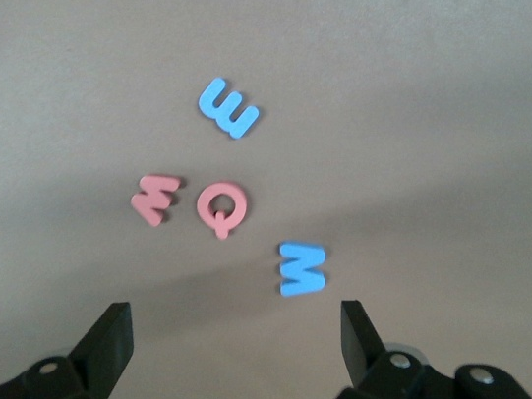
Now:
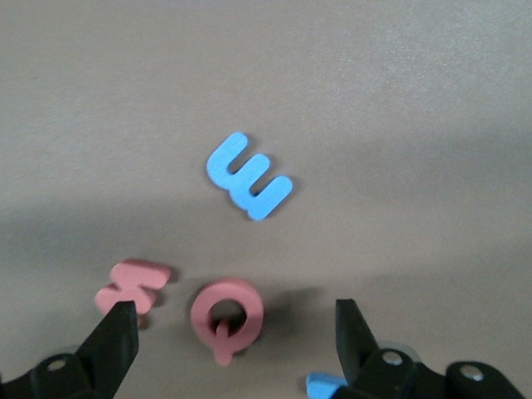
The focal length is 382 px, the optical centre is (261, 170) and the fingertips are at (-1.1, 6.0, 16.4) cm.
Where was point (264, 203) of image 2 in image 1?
[240, 126]
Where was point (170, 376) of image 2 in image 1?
[187, 251]
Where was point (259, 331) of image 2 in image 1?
[244, 214]
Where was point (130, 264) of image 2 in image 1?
[152, 176]
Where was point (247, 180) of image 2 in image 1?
[227, 111]
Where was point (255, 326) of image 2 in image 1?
[242, 211]
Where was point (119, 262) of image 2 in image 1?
[144, 176]
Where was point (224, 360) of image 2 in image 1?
[223, 235]
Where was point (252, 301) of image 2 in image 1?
[238, 195]
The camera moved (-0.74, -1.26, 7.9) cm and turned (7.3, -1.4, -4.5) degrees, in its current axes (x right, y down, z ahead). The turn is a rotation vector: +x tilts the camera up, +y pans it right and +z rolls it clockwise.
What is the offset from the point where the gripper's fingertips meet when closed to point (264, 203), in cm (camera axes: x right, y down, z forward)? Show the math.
Match in image 1: (240, 126)
Lens distortion: small
Without the rotation = (240, 126) rotated by (-7.3, 1.4, 4.5) degrees = (251, 174)
Parallax in y = 174 − 203 = -29 px
Pixels from centre = 174 − 170 = 4 px
Depth = (focal length × move down − pixels from centre × move ahead) ÷ parallax = (382 × (-1.26) − 4 × 7.9) ÷ (-29) = (-481.32 − 31.6) ÷ (-29) = -512.92 ÷ (-29) = 17.7 cm
Right of the camera = (x − centre x) × depth ÷ focal length = (264 − 261) × 17.7 ÷ 382 = 0.1 cm
Down from the camera = (y − centre y) × depth ÷ focal length = (203 − 170) × 17.7 ÷ 382 = 1.5 cm
From the fingertips = (right, down, depth) − fingertips = (0.1, 1.5, 17.7) − (-1.1, 6.0, 16.4) = (1.2, -4.5, 1.3) cm
Between the fingers? no
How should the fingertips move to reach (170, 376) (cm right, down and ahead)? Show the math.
Match in image 1: (187, 251)
Lens distortion: small
Without the rotation = (187, 251) rotated by (-7.3, 1.4, 4.5) degrees = (186, 297)
Parallax in y = 297 − 376 = -79 px
Pixels from centre = 297 − 170 = 127 px
Depth = (focal length × move down − pixels from centre × move ahead) ÷ parallax = (382 × (-1.26) − 127 × 7.9) ÷ (-79) = (-481.32 − 1003.3) ÷ (-79) = -1484.62 ÷ (-79) = 18.8 cm
Right of the camera = (x − centre x) × depth ÷ focal length = (170 − 261) × 18.8 ÷ 382 = -4.5 cm
Down from the camera = (y − centre y) × depth ÷ focal length = (376 − 170) × 18.8 ÷ 382 = 10.1 cm
From the fingertips = (right, down, depth) − fingertips = (-4.5, 10.1, 18.8) − (-1.1, 6.0, 16.4) = (-3.4, 4.1, 2.4) cm
Between the fingers? no
